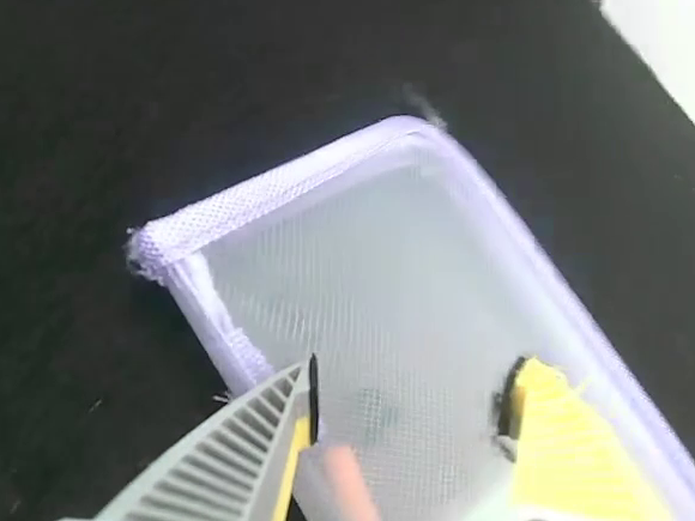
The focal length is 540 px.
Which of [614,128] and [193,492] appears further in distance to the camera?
[614,128]

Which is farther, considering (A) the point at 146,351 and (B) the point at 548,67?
(B) the point at 548,67

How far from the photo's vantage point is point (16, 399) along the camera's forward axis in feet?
0.402

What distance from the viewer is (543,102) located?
0.867ft

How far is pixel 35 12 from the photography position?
13.4 cm

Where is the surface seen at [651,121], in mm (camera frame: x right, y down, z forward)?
(186, -85, 332)

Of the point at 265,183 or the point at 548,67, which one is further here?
the point at 548,67

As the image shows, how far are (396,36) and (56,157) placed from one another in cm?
13.2

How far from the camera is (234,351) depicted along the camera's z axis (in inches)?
5.88

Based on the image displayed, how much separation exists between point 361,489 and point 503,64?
0.191 m

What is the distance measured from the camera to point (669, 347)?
12.24 inches

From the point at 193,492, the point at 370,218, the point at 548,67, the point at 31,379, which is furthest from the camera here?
the point at 548,67

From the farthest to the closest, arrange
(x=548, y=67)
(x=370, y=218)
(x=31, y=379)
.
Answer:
(x=548, y=67) > (x=370, y=218) > (x=31, y=379)

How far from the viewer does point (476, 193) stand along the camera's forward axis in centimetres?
21.5

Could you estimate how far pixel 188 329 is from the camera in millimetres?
148

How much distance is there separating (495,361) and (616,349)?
100 mm

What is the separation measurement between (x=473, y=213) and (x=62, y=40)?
0.496 ft

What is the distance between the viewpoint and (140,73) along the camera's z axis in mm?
148

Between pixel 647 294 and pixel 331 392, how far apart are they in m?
0.218

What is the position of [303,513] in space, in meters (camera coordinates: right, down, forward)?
(-0.013, 0.073, 0.159)

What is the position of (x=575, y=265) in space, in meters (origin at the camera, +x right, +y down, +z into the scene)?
(0.110, 0.002, 0.264)

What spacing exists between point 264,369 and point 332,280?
37 millimetres

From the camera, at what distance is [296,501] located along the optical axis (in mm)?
158
